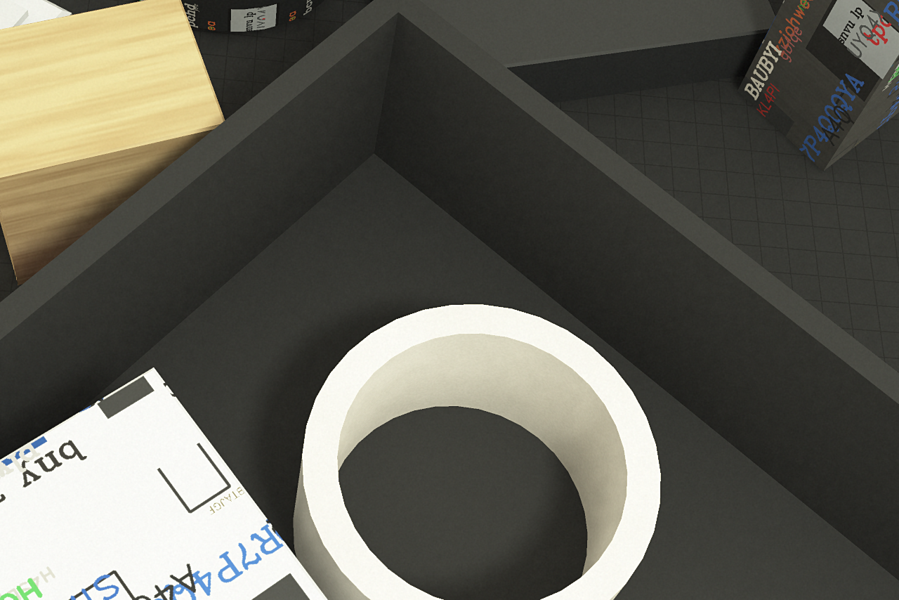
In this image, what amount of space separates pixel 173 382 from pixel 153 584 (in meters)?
0.12

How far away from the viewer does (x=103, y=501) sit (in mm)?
346

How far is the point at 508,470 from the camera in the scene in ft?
1.47

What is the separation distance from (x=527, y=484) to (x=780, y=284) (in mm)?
96

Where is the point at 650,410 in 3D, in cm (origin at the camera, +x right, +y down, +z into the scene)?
(6.1, 3.4, 46.3)

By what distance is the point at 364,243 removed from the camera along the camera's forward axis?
1.565ft

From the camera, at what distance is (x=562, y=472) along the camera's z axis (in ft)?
1.48

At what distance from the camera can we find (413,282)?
473mm

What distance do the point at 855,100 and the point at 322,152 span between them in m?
0.17

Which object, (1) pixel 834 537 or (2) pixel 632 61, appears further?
(2) pixel 632 61

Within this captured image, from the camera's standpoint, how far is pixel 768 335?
0.41 m

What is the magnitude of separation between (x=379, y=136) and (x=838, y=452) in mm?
171

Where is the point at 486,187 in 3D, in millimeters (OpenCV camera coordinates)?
(11, -34, 460)

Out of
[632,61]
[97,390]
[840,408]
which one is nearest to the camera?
[840,408]

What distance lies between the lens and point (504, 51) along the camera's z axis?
49.2cm

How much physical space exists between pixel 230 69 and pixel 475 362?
0.14m

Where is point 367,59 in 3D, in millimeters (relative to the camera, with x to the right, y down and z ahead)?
(-23, -69, 436)

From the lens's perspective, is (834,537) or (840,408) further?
(834,537)

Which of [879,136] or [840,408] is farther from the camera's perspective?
[879,136]

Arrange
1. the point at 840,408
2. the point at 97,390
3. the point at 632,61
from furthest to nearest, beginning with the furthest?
the point at 632,61 > the point at 97,390 > the point at 840,408

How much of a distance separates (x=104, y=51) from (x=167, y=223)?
6.2 cm

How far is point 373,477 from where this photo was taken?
44.1cm

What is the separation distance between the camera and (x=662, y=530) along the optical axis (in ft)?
1.46
